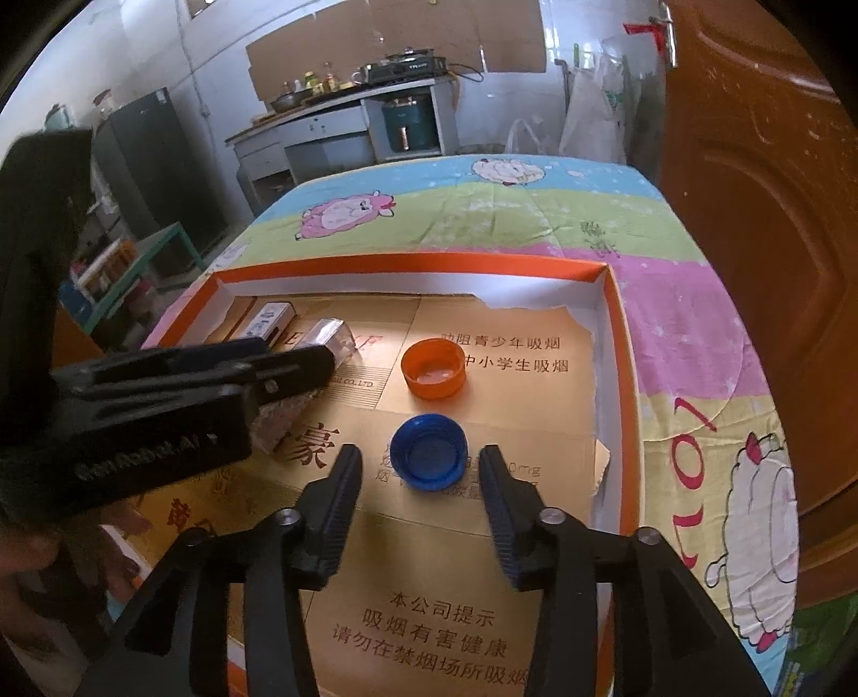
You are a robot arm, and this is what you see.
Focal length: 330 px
Is the orange cap at (433,364) narrow enough to grasp if the fingers open to 6 cm? Answer: Yes
Quick check: is the blue cap at (430,446) less than 2 cm wide? Answer: No
